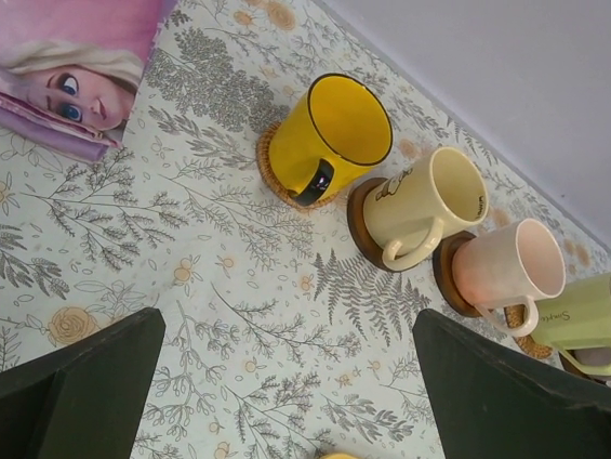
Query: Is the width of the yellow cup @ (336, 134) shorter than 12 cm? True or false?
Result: true
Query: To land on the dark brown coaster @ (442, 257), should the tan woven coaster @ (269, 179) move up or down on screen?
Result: down
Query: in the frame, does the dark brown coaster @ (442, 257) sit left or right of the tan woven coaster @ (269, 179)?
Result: right
